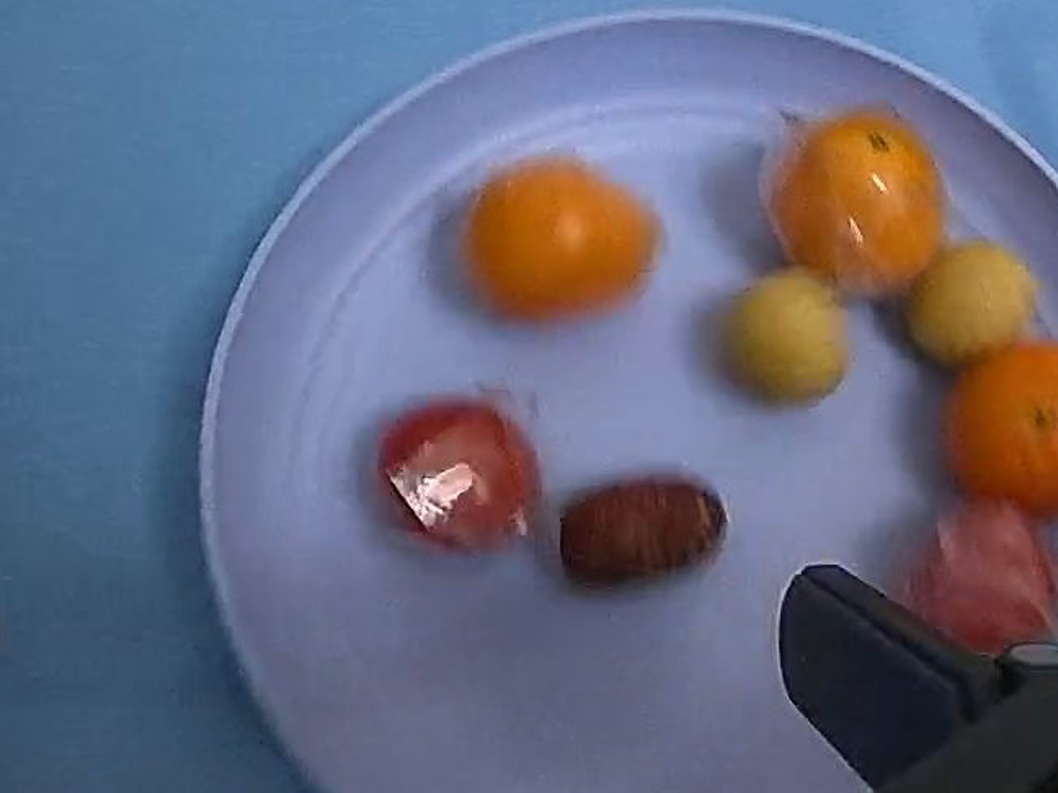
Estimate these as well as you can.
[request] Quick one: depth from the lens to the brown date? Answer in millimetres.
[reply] About 223 mm.
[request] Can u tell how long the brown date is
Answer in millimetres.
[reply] About 32 mm.
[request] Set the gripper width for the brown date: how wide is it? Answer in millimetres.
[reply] About 20 mm.
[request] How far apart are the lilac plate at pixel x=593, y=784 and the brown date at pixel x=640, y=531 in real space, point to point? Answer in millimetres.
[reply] About 50 mm.
